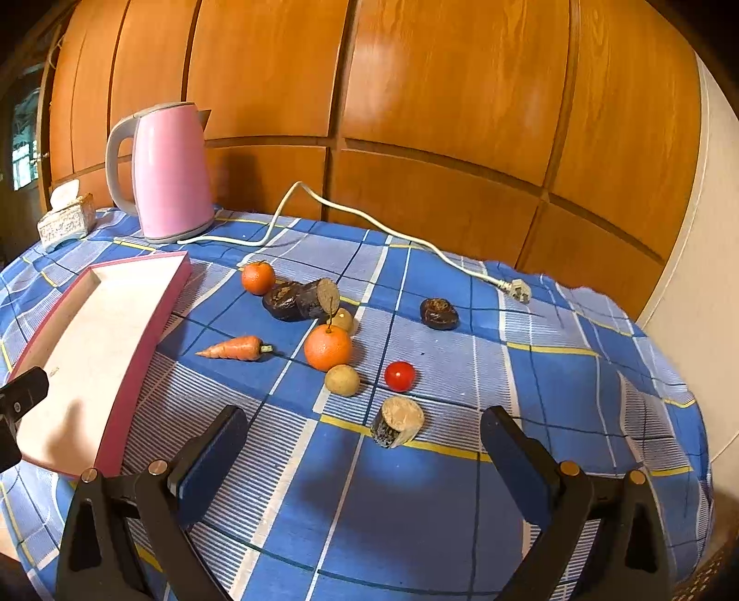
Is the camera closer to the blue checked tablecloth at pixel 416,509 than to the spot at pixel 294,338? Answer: yes
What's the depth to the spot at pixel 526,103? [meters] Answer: 0.296
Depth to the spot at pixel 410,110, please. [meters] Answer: 0.358
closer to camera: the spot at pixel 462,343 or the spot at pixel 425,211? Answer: spot at pixel 462,343
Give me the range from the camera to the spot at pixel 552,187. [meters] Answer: 0.368
